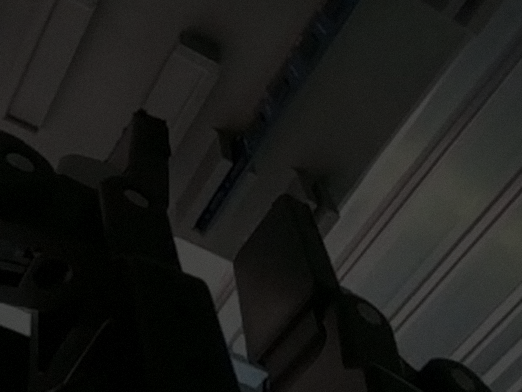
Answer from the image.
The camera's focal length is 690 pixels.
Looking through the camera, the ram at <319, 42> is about 0.23 m away.
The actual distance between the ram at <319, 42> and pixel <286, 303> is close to 0.12 m.
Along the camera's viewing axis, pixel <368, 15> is 0.25 m out.
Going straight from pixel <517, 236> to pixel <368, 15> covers 0.12 m.
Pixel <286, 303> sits 0.14 m from the camera.
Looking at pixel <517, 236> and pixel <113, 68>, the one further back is pixel <517, 236>.
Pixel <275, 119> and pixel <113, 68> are 0.06 m apart.
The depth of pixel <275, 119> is 0.24 m.
